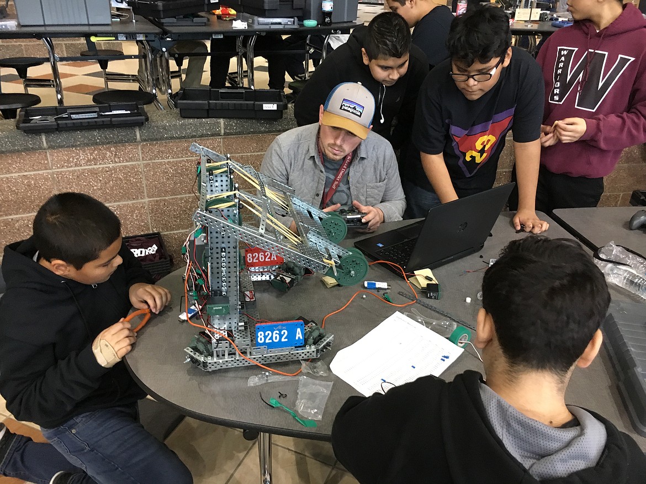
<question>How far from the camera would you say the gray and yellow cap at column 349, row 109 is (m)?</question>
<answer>About 1.918 m from the camera.</answer>
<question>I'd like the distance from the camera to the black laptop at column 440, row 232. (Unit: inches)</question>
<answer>70.0 in, roughly.</answer>
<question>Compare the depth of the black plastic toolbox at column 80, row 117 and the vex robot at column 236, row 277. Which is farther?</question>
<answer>Farther: the black plastic toolbox</answer>
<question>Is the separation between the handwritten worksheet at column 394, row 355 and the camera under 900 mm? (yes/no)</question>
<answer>no</answer>
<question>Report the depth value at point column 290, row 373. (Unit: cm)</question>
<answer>It's 152.0 cm away.</answer>
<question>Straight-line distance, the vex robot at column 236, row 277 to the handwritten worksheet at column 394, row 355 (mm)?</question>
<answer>My estimate is 402 mm.</answer>
